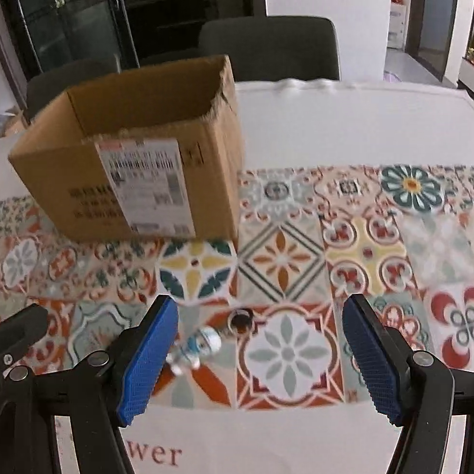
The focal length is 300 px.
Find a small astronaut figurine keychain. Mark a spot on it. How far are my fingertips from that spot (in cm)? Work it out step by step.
Where the fingertips would meet: pixel (262, 304), depth ≈ 12.9 cm
Small astronaut figurine keychain: pixel (184, 357), depth ≈ 22.8 cm
Ahead = object depth − fingertip depth = 22.8 − 12.9 = 9.9 cm
Right of the fingertips ≈ -6.5 cm
Down from the fingertips ≈ 7.8 cm
Distance = √(ahead² + right² + down²) = √(9.9² + (-6.5)² + 7.8²) = 14.2 cm
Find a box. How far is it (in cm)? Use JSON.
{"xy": [192, 133], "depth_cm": 21.2}
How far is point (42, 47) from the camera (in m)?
1.186
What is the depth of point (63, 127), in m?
0.321
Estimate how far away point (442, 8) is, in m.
2.315
